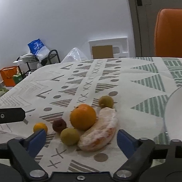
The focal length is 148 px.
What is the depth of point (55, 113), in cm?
27.9
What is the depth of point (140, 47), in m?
1.502
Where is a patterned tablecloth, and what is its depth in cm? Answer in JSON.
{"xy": [146, 76], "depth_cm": 32.3}
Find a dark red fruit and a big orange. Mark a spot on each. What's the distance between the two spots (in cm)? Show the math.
Dark red fruit: pixel (59, 125), depth ≈ 23.5 cm
Big orange: pixel (83, 117), depth ≈ 22.2 cm
Gap across the image ≈ 4.1 cm
Depth gap = 23.5 - 22.2 = 1.3 cm
Straight-line distance = √(gap across the image² + depth gap²) = √(4.1² + 1.3²) = 4.3 cm
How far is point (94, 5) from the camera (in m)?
1.421
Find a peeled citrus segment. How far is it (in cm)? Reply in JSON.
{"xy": [98, 131], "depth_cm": 20.3}
